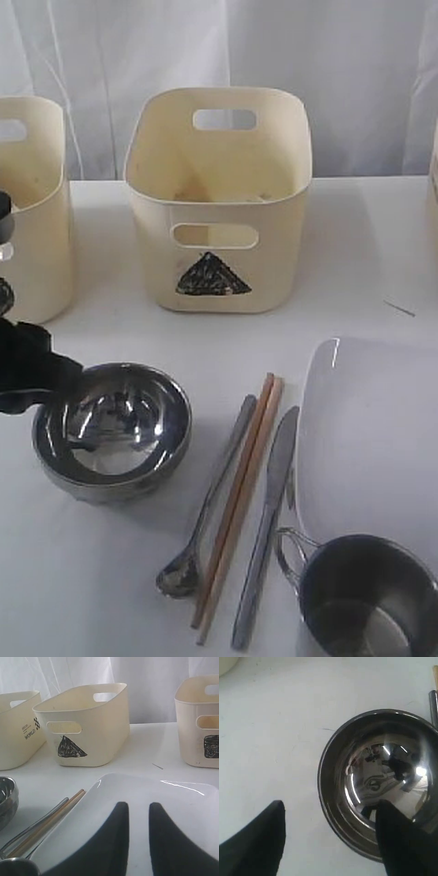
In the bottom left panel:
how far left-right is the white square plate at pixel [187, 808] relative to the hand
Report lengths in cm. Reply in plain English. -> Just about 9.0 cm to the right.
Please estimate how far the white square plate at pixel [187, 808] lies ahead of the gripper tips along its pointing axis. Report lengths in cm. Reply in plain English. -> 23.7 cm ahead.
